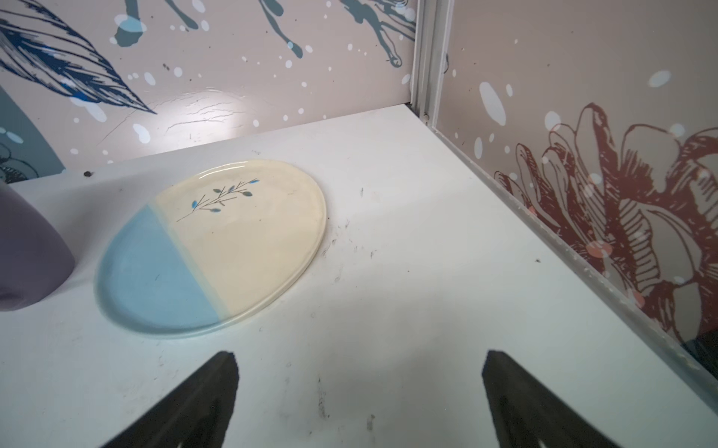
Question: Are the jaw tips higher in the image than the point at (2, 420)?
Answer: Yes.

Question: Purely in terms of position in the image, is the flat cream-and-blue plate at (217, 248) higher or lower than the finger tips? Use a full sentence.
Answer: In the image, the flat cream-and-blue plate at (217, 248) appears higher than the finger tips.

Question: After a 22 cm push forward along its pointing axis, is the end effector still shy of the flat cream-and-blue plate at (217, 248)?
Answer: No

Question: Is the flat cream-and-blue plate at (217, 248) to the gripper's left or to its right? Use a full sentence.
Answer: The flat cream-and-blue plate at (217, 248) is positioned to the gripper's left.

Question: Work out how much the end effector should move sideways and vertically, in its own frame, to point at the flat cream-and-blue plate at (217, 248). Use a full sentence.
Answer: In the gripper's frame, pointing the fingers straight at the flat cream-and-blue plate at (217, 248) calls for a shift of 13.6 cm left and 3.9 cm down.

